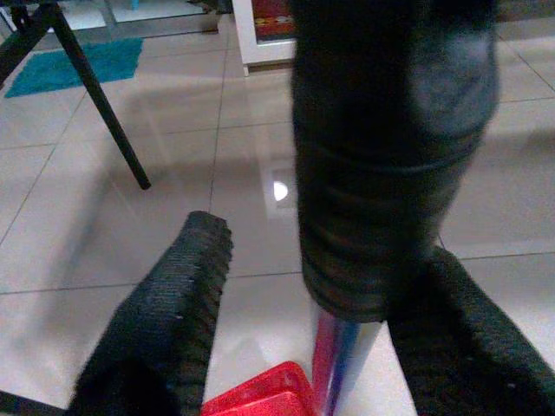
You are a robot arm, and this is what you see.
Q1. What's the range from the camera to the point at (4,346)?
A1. 0.745m

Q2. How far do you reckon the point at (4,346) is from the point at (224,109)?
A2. 0.840m

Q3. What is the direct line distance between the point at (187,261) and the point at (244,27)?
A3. 1.196m

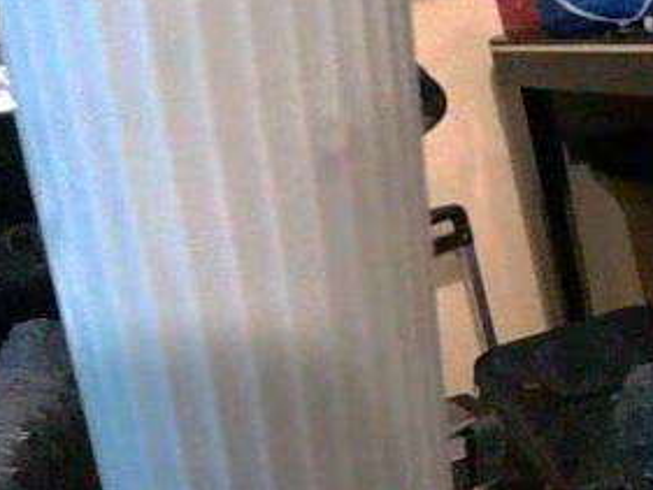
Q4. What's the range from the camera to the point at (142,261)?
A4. 0.066m

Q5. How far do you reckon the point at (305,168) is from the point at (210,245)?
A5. 0.009m

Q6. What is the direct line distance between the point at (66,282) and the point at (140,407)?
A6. 0.013m

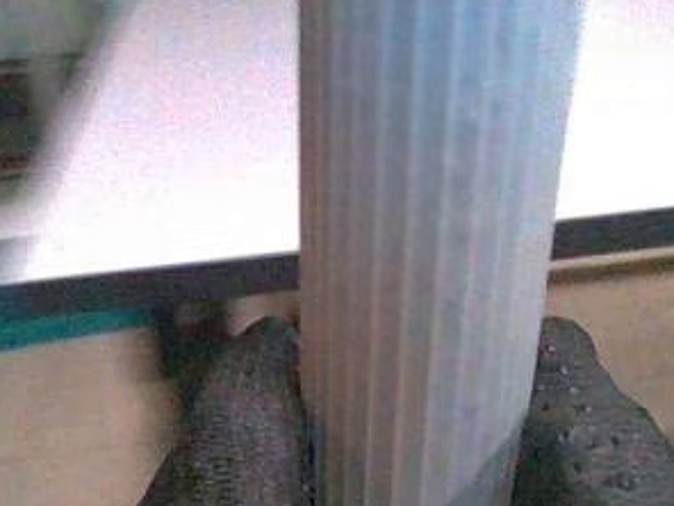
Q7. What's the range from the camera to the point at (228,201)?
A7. 0.428m

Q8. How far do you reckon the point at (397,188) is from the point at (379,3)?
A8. 0.013m

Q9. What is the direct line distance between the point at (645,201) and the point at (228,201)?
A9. 0.185m

